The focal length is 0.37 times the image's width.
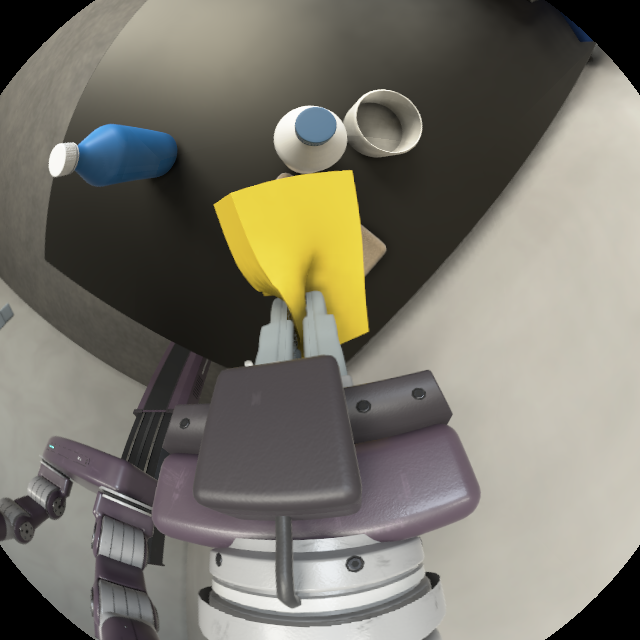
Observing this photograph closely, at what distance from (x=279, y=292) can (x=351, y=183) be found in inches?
3.28

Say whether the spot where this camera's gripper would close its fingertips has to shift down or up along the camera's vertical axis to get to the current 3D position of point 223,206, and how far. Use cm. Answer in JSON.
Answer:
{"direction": "up", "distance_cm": 5.1}

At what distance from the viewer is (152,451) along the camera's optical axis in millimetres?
509

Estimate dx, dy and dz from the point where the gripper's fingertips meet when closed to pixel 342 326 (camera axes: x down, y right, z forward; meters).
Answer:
(0.010, 0.029, 0.014)

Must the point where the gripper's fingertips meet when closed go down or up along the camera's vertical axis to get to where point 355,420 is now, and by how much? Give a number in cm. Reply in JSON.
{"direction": "down", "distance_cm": 3.4}

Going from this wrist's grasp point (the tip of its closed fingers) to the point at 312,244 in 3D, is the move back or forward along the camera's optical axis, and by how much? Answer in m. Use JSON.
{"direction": "back", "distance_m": 0.028}

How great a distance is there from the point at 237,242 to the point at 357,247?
0.254ft

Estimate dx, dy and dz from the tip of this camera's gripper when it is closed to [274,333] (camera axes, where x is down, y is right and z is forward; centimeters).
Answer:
(1.2, -1.0, -4.0)

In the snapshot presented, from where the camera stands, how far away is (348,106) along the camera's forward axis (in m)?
0.257

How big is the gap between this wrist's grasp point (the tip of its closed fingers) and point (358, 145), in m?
0.279

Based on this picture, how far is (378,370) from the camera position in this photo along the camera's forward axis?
0.519 m

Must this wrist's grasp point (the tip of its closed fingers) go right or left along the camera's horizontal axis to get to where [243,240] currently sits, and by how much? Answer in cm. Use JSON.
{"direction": "left", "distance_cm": 2.4}

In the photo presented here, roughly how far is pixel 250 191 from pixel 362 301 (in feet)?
0.351

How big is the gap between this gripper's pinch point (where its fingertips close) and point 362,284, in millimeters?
47

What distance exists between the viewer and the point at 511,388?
0.825 ft

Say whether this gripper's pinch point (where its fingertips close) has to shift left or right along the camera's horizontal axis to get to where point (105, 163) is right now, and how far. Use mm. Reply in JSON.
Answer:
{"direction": "left", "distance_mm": 218}

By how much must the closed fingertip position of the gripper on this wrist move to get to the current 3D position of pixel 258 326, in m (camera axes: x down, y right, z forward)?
(0.019, -0.114, 0.317)

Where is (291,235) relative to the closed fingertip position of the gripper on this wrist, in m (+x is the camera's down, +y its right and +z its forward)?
(-0.039, -0.002, -0.040)

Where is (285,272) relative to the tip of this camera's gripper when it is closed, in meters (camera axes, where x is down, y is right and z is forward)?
(-0.019, -0.005, -0.038)

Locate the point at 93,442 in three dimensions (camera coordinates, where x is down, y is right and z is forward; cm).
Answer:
(99.9, -184.8, 109.1)
